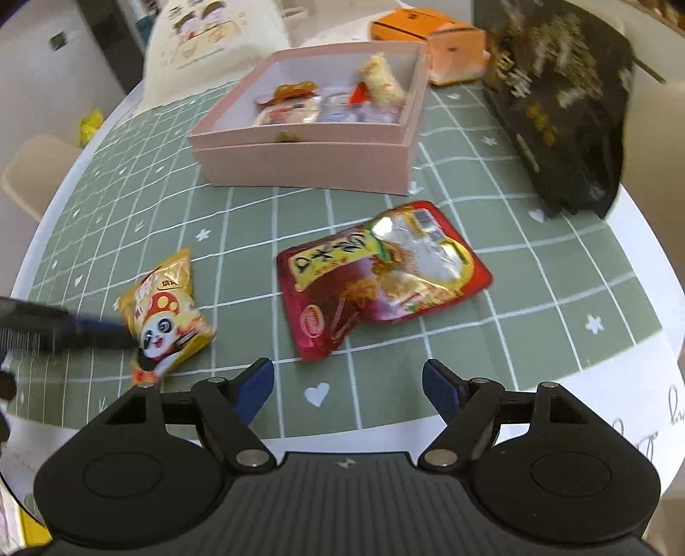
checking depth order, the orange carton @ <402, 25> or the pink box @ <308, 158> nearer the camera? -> The pink box
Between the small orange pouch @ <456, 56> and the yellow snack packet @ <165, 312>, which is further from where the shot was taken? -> The small orange pouch
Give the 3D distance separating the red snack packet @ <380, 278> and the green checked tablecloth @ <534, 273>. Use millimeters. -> 105 millimeters
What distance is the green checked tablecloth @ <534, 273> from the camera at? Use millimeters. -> 184 millimeters
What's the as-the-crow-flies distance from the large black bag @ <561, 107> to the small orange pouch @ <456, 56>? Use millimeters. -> 187 millimeters
